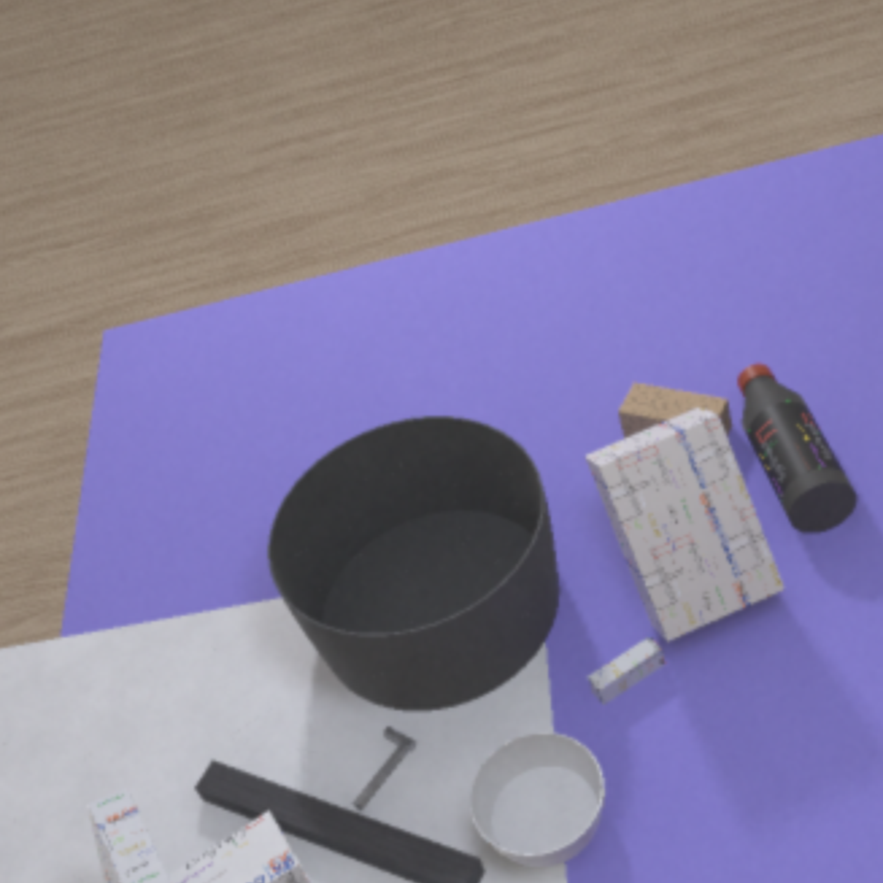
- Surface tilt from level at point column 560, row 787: 0 degrees
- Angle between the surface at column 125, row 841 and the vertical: 75 degrees
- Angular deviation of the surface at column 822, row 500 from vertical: 1 degree
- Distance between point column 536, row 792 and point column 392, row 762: 4.2 inches
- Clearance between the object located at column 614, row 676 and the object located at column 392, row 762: 5.1 inches
